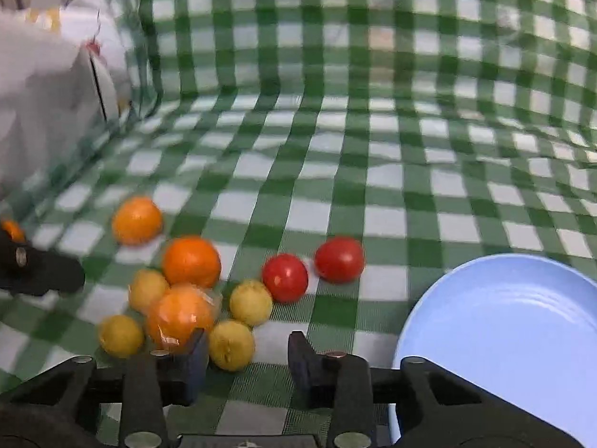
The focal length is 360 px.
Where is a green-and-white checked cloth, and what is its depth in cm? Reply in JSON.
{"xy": [429, 100], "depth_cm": 40.5}
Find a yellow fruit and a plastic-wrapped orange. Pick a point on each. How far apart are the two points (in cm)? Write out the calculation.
Yellow fruit: at (231, 340), depth ~ 18.6 cm
Plastic-wrapped orange: at (186, 308), depth ~ 18.9 cm
Offset across the image ~ 3.0 cm
Depth offset = 18.9 - 18.6 = 0.3 cm
Total distance = sqrt(offset across the image**2 + depth offset**2) = sqrt(3.0**2 + 0.3**2) = 3.0 cm
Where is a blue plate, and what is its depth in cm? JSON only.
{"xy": [524, 327], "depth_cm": 17.2}
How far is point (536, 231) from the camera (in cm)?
22.9
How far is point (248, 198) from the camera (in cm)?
30.4
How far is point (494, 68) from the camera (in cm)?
34.7
